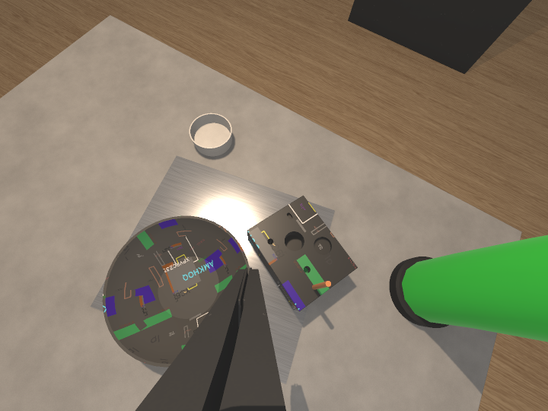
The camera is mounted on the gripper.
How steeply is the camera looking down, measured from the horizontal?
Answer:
~69 degrees
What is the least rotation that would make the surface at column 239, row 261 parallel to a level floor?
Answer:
~54 degrees
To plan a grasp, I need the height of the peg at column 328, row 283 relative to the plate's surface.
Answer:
~0.064 metres
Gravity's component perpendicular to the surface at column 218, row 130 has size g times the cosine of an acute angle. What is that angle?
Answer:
~0 degrees
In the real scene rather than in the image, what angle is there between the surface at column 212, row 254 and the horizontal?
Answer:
~45 degrees
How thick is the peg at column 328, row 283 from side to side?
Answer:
~0.005 metres
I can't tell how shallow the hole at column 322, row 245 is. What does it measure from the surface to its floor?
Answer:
~0.006 metres
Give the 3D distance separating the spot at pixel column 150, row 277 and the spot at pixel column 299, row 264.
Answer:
~0.190 metres
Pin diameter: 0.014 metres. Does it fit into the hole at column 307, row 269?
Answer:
nope
